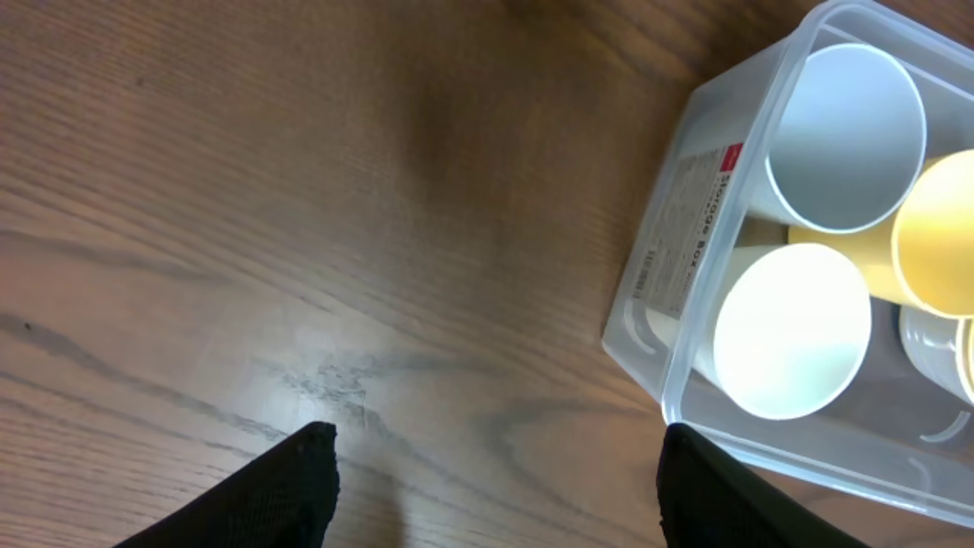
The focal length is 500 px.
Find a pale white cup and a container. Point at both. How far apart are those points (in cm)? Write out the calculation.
Pale white cup: pixel (843, 162), depth: about 23.6 cm
Container: pixel (877, 433), depth: about 33.4 cm
Offset in the image plane: about 18.7 cm
Depth offset = 33.4 - 23.6 = 9.8 cm
Straight-line distance = sqrt(offset in the image plane^2 + depth offset^2) = sqrt(18.7^2 + 9.8^2) = 21.1 cm
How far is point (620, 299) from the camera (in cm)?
28.2
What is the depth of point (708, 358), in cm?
21.4
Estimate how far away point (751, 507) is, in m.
0.063
